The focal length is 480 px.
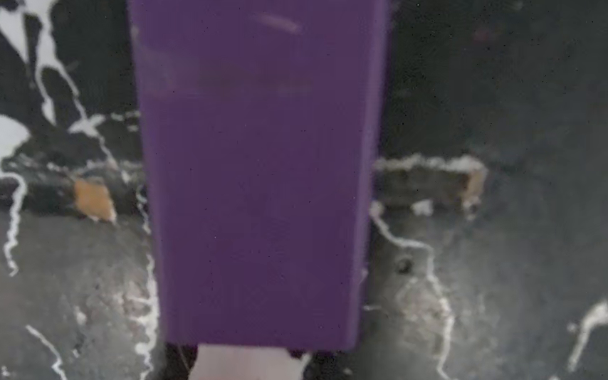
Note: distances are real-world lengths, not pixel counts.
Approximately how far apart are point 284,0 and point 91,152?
0.039 meters

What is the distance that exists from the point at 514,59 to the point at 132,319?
0.233 feet

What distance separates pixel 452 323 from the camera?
0.084 metres

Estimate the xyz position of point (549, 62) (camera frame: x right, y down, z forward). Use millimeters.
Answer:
(32, -15, 72)

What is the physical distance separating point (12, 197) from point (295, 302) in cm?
5.1

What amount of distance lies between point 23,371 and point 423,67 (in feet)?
0.289

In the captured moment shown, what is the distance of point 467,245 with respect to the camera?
80mm

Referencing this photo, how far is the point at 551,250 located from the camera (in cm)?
8.1

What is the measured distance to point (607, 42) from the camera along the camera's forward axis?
7.2 centimetres

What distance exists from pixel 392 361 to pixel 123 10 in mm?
69

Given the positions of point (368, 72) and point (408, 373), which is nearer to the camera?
point (368, 72)

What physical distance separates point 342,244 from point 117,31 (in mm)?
43

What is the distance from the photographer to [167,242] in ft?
0.205

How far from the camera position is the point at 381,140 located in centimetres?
7.4

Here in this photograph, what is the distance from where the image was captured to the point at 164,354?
0.085 meters

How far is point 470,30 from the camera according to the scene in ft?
0.231

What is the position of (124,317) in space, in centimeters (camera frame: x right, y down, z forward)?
(-3.3, 2.2, 8.2)

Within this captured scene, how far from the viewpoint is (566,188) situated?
0.257 feet

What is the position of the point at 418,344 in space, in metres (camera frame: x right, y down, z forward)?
(0.019, 0.025, 0.085)

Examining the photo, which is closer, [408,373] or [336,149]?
[336,149]
